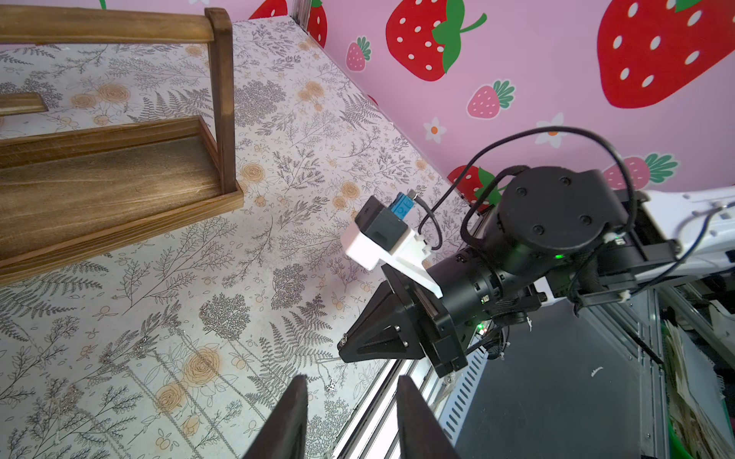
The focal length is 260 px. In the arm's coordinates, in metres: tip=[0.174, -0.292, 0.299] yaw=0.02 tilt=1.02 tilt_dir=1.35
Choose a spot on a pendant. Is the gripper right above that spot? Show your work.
Pendant: pixel (330, 386)
Spot straight below the gripper: (278, 389)
Offset right in the picture: about 0.071 m
Offset up in the picture: about 0.004 m
Picture right, in the arm's axes = (cos(yaw), sin(yaw)) = (cos(0.02), sin(0.02)) = (1.000, 0.020)
Picture up, in the arm's axes = (-sin(yaw), cos(yaw)) = (-0.020, 1.000)
Move = offset right * picture right + offset up * picture up = 0.071 * (1.000, 0.020) + 0.004 * (-0.020, 1.000) = (0.071, 0.005) m
Target = tip + move = (0.174, -0.292) + (0.071, 0.005) = (0.245, -0.287) m
Distance to move = sqrt(0.071^2 + 0.005^2) = 0.071 m
Lined up (within 0.02 m)? 0.071 >= 0.02, so no
